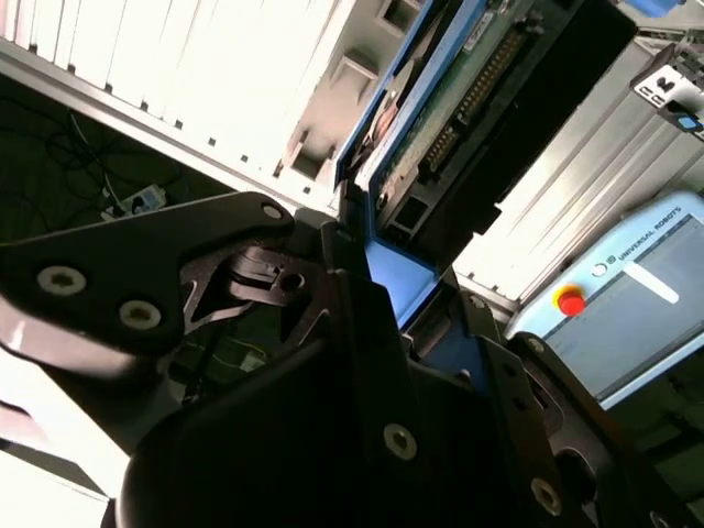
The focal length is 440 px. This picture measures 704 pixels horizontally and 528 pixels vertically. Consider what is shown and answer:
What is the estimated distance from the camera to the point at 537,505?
0.071 metres

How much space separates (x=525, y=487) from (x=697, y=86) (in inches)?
14.60

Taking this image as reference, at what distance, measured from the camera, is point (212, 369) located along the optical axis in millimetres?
1735

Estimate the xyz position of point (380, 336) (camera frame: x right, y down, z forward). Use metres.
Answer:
(0.006, 0.015, 0.086)

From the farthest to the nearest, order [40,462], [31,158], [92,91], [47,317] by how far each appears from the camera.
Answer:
[31,158] → [92,91] → [40,462] → [47,317]

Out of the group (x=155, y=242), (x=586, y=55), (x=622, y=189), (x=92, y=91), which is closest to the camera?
(x=155, y=242)

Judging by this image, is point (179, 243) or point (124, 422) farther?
point (179, 243)

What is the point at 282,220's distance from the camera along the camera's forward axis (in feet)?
0.355

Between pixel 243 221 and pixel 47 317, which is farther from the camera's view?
pixel 243 221

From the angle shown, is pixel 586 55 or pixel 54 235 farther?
pixel 586 55

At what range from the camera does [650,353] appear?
0.583 meters

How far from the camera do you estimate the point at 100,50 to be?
0.440 metres

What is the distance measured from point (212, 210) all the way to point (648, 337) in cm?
64.4

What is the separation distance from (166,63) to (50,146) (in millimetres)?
1164

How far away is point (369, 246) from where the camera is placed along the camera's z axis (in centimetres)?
13.2

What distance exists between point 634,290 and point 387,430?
0.578 meters

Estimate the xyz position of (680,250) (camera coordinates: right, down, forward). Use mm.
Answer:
(384, -14, 502)

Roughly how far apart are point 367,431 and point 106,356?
4.1 cm

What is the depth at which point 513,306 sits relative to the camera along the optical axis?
587 millimetres

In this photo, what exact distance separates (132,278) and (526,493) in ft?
0.246

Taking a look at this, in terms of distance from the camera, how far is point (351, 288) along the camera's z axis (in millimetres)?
94

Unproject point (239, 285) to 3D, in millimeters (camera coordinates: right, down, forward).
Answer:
(-27, 6, 106)

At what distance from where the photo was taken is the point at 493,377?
3.75 inches
